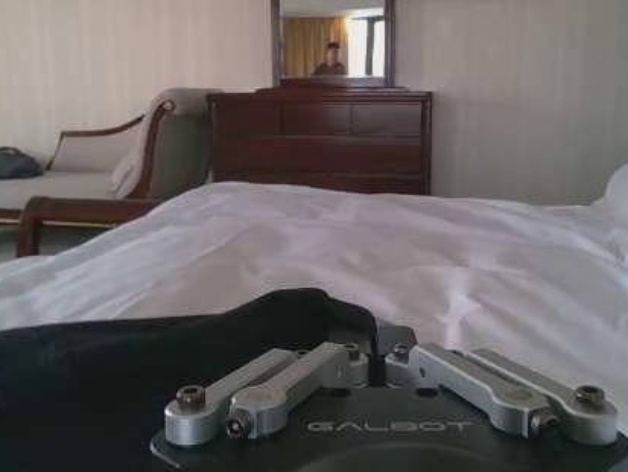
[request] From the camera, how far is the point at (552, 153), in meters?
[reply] I'd say 3.150 m.
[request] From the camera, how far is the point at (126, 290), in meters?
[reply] I'd say 0.787 m.
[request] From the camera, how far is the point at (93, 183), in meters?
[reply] I'd say 3.241 m.
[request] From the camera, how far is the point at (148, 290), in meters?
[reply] I'd say 0.784 m.
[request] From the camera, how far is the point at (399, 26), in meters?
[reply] I'd say 3.180 m.
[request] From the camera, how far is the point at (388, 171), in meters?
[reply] I'd say 2.924 m.
